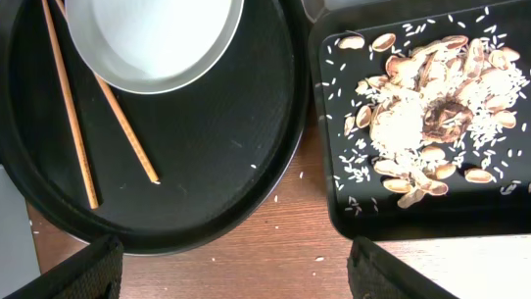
### What lateral and vertical jog brings the TCP onto the line toward the bowl at (154,9)? (in m)
0.083 meters to the left, 0.054 meters up

### How far must the fingertips go to be at the round black tray at (219,127)? (in m)
0.225 meters

### Lateral shift needed to align the end effector with the wooden chopstick at (72,113)? (in m)
0.180 meters to the left

### Along the direction of approach, how far does the wooden chopstick at (72,113) lie ahead of the tips? (in m)
0.255 meters

### Would moving the gripper 0.5 meters in its pointing direction leave it still before the bowl at (154,9)?
no

